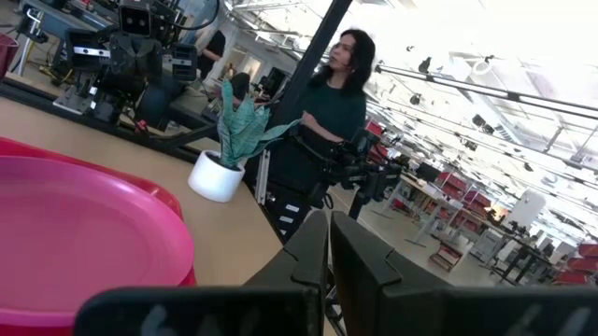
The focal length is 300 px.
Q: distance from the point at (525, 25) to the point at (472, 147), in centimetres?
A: 183.4 centimetres
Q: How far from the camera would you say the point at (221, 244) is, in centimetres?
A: 49.8 centimetres
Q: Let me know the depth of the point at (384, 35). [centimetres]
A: 454.2 centimetres
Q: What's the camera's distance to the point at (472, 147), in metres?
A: 4.579 metres
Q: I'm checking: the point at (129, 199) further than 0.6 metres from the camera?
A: no
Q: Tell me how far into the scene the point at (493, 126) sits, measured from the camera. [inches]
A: 174.6 inches
